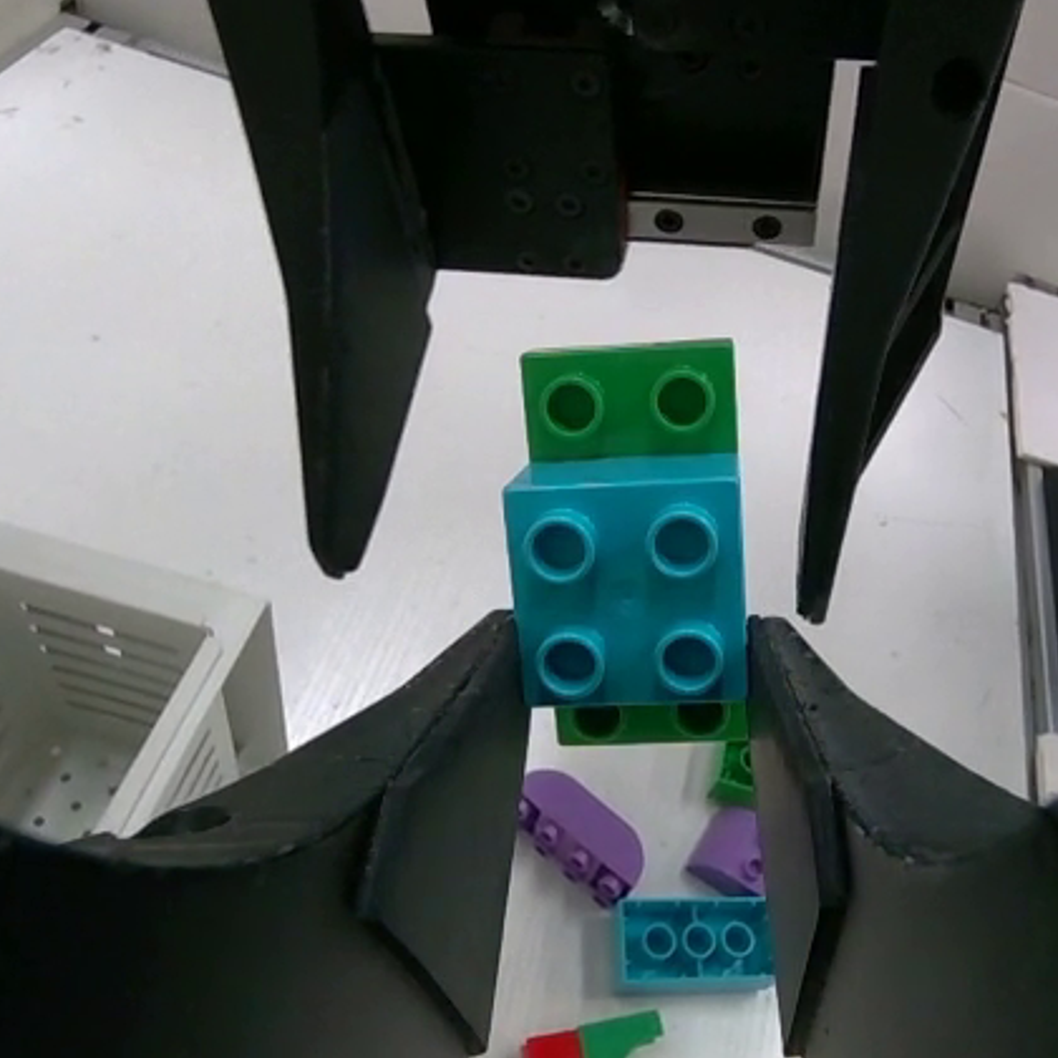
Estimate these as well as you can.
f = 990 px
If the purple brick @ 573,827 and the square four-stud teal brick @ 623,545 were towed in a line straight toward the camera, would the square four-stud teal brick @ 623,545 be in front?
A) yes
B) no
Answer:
A
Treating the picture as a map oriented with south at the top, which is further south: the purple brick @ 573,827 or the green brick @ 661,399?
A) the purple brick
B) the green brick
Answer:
B
